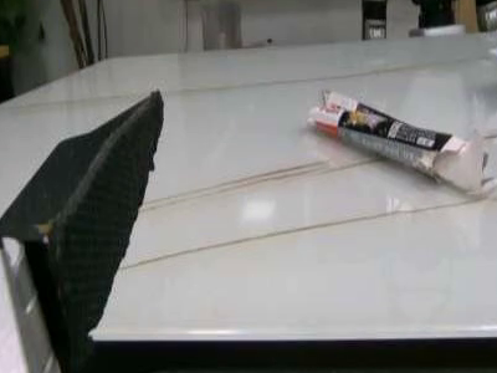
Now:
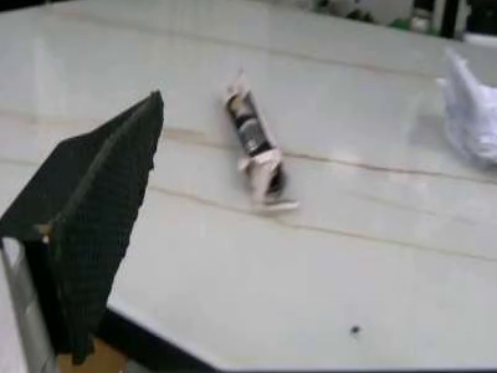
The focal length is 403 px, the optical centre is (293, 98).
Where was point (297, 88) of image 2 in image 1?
[356, 101]
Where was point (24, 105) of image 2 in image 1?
hidden
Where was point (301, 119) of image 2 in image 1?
hidden
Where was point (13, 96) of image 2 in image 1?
hidden
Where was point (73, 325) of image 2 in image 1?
on the gripper
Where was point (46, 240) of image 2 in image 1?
on the gripper
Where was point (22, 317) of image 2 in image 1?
on the gripper
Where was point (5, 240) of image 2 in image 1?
on the gripper
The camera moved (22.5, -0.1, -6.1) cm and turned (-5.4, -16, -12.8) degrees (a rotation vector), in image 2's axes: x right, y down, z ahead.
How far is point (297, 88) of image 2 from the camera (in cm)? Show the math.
Same point in image 1: (356, 101)
Lens distortion: small
Without the rotation = (356, 101) rotated by (5.4, 16, 12.8) degrees = (481, 90)
Disparity in x = 481 - 297 = 184 px
Pixels from centre = 481 - 293 = 188 px
Depth = (focal length * move right - pixels from centre * move ahead) / disparity = (403 * 22.5 - 188 * (-6.1)) / 184 = (9067.5 - (-1146.8)) / 184 = 10214.3 / 184 = 55.5 cm
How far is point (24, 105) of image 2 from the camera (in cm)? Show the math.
Same point in image 1: hidden, so can't triangulate
Estimated depth ~ 44.1 cm
